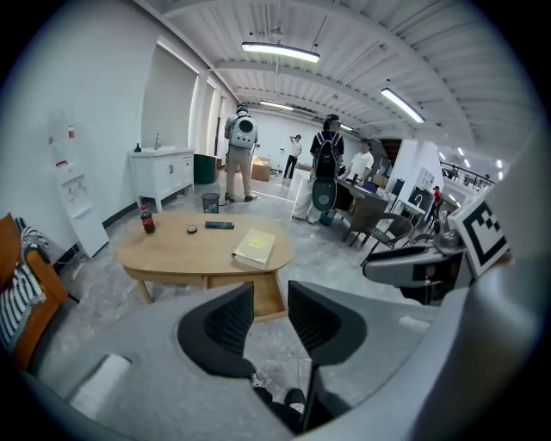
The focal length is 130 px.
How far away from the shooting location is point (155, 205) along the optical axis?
1576mm

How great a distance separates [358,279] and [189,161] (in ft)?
9.679

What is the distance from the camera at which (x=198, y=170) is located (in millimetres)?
2348

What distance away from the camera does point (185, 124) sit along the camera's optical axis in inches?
86.09

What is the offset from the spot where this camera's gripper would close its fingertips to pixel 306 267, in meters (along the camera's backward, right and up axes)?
(-1.114, 0.339, -0.430)

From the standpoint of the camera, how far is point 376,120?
2.879 m

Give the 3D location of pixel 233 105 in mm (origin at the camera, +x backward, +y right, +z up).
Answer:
(-4050, -1499, 4467)

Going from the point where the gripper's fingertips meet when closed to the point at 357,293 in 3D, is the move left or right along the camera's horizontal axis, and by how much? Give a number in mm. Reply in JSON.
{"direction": "right", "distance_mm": 807}

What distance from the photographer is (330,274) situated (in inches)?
46.61

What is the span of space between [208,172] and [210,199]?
1.329 m

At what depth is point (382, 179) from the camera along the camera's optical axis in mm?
3635

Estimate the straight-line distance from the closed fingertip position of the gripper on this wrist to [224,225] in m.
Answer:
0.728

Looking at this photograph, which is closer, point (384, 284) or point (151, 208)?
point (384, 284)

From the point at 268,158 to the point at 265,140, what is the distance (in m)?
1.848

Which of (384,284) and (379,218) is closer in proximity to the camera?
(384,284)

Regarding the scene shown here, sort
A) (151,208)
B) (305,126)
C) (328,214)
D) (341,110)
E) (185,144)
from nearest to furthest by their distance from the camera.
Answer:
(151,208), (328,214), (185,144), (341,110), (305,126)

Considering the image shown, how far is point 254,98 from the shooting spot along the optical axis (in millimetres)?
3936

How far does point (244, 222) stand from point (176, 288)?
70.8 centimetres

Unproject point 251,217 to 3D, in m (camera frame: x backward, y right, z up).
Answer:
(-0.948, -0.148, 0.010)

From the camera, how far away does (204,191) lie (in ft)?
7.632

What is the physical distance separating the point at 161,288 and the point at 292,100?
541.0 cm

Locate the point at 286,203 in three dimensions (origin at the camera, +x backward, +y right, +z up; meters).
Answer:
(-2.614, 0.290, 0.309)

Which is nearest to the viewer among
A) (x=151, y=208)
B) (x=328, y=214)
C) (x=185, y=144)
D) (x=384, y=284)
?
(x=384, y=284)

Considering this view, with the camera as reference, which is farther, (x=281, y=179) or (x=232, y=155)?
(x=281, y=179)

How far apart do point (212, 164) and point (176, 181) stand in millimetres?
942

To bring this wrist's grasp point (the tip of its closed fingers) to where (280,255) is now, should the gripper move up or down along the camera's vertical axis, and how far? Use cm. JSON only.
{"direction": "down", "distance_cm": 14.0}

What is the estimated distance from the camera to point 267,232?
0.826m
